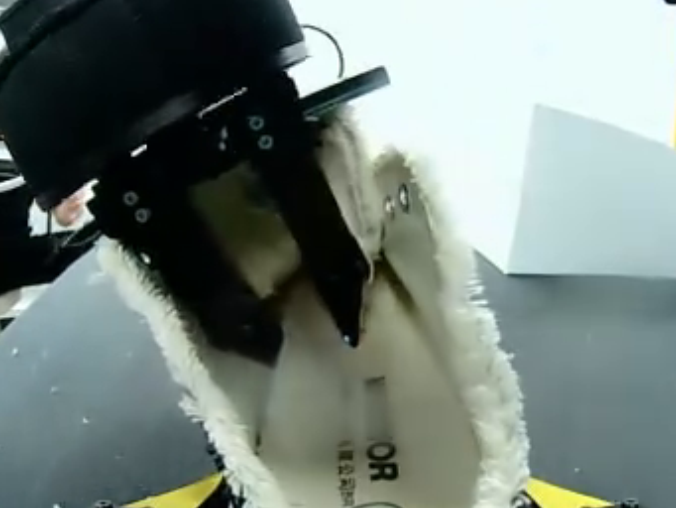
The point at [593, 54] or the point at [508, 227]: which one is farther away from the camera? point at [593, 54]
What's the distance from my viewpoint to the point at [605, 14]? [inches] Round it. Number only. 46
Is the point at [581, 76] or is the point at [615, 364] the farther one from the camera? point at [581, 76]
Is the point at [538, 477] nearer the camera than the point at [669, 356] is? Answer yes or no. yes
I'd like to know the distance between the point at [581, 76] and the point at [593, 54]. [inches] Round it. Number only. 4
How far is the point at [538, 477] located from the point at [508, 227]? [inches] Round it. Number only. 9
